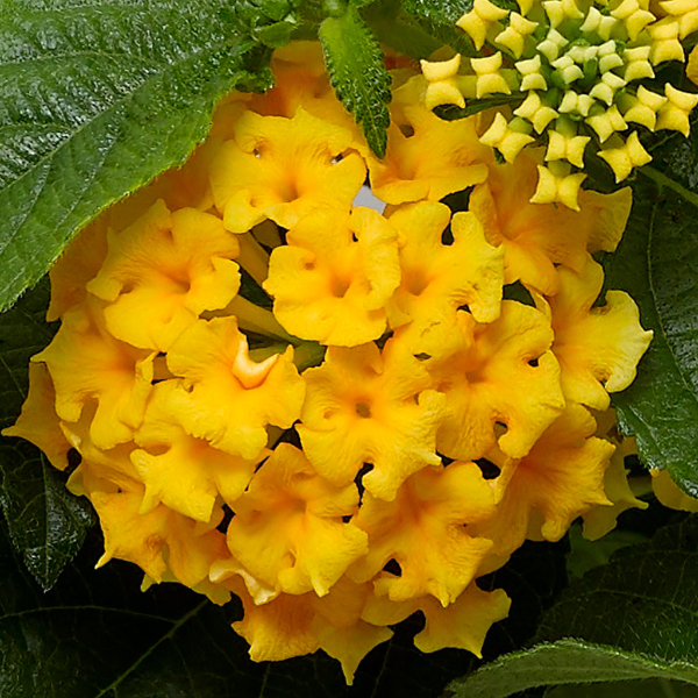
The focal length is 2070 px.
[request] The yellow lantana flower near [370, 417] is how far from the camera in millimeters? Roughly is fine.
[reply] 148mm
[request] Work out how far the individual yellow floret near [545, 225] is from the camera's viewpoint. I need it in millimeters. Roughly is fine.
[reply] 152mm
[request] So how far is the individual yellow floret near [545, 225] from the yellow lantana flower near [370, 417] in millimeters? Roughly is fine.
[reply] 20mm
